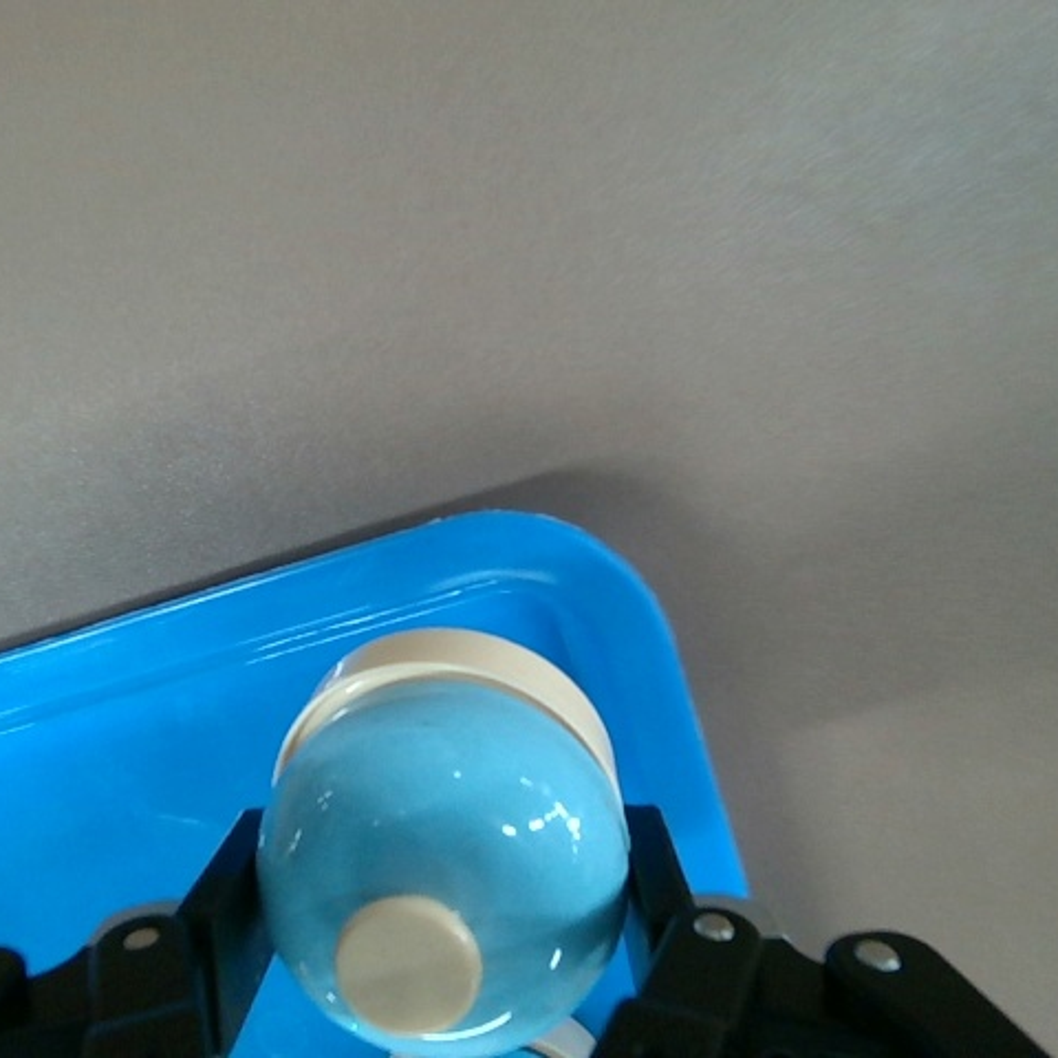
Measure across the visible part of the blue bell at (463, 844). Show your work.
Actual size: about 5.6 cm
Edge pixels: (261, 828), (628, 857)
Apparent size = sqrt((628 - 261)^2 + (857 - 828)^2) = 368 px
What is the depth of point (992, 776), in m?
0.210
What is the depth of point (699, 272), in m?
0.191
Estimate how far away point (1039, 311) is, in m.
0.185
